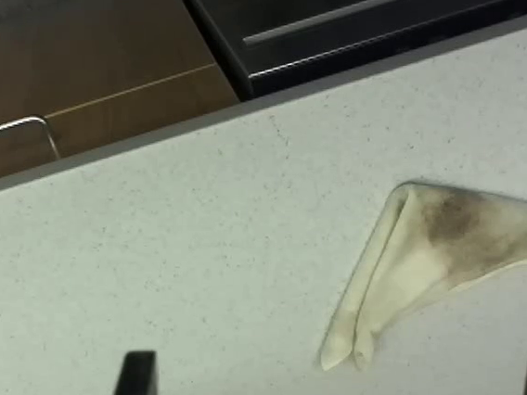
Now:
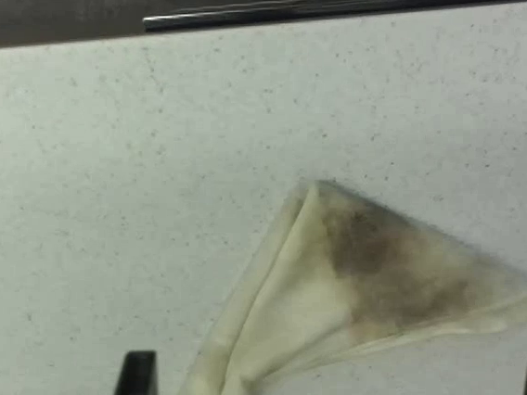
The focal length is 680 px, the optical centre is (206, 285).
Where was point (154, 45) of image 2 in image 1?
[277, 113]
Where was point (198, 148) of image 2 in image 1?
[317, 177]
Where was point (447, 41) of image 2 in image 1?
[500, 60]
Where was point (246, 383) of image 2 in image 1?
[374, 334]
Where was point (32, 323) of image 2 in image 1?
[206, 323]
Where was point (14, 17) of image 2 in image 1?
out of view
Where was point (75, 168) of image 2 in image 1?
[227, 211]
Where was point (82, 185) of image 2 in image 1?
[233, 222]
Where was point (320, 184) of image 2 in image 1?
[416, 187]
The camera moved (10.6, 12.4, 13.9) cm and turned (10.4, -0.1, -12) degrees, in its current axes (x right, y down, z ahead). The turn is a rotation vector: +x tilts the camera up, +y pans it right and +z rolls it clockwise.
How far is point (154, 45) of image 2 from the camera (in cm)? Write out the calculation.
Same point in image 1: (277, 113)
Lens distortion: small
Corrected for the turn = (277, 113) rotated by (-10.4, 0.1, 12) degrees = (297, 257)
Disparity in y = 257 − 45 = 212 px
Pixels from centre = 257 − 285 = -28 px
Depth = (focal length × move down − pixels from centre × move ahead) / disparity = (680 × 12.4 − (-28) × 13.9) / 212 = (8432 − (-389.2)) / 212 = 8821.2 / 212 = 41.6 cm
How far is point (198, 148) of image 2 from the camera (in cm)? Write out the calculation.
Same point in image 1: (317, 177)
Lens distortion: small
Corrected for the turn = (317, 177) rotated by (-10.4, 0.1, 12) degrees = (324, 326)
Disparity in y = 326 − 148 = 178 px
Pixels from centre = 326 − 285 = 41 px
Depth = (focal length × move down − pixels from centre × move ahead) / disparity = (680 × 12.4 − 41 × 13.9) / 178 = (8432 − 569.9) / 178 = 7862.1 / 178 = 44.2 cm
